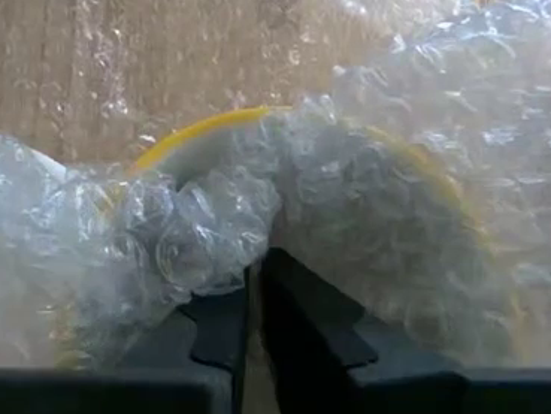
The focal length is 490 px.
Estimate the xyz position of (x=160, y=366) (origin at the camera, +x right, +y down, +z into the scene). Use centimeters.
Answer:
(-1.4, 1.9, 5.7)

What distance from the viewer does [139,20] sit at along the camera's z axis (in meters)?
0.17

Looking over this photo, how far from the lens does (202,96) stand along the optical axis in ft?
0.54

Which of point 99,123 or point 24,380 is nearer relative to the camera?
point 24,380

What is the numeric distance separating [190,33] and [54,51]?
47mm

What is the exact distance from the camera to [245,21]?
0.572 ft

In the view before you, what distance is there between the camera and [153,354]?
60 mm

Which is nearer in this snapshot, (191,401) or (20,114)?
(191,401)

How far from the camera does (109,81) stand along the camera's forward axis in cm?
15.9

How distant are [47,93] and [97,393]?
0.473ft

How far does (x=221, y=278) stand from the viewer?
0.09m

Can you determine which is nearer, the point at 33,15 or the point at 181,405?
the point at 181,405

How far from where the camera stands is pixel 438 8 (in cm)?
19.3

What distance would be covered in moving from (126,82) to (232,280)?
10.2cm

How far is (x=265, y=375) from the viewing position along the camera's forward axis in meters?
0.10

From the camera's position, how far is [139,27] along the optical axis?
0.539 ft

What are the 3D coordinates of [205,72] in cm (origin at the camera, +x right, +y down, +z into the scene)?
(-2.5, -4.7, 16.7)

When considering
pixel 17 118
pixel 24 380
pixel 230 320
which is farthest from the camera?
pixel 17 118

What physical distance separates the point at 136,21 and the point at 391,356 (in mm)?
146

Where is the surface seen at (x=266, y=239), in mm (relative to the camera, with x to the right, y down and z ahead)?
(-2, 7, 100)

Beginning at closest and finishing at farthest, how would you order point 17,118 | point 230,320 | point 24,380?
1. point 24,380
2. point 230,320
3. point 17,118

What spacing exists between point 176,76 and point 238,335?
4.70 inches

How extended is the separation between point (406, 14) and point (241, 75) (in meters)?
0.07
